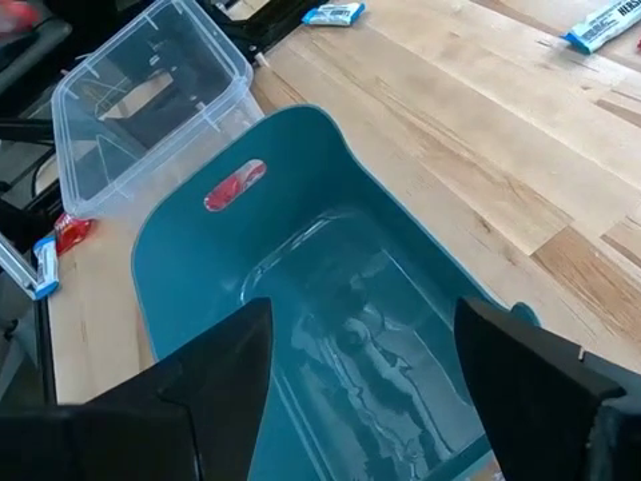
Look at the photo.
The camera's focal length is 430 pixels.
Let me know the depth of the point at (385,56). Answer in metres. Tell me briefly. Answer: The distance between the lens and the point at (385,56) is 0.505 m.
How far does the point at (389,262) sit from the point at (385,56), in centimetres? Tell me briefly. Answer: The distance separating the point at (385,56) and the point at (389,262) is roughly 27.0 cm.
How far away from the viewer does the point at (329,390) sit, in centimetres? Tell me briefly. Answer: The distance from the camera to the point at (329,390) is 33.8 cm.
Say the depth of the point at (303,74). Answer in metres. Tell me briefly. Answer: Along the camera's viewing axis, the point at (303,74) is 0.558 m out.
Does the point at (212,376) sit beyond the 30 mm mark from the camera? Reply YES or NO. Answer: YES
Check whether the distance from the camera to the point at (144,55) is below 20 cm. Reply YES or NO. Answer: NO
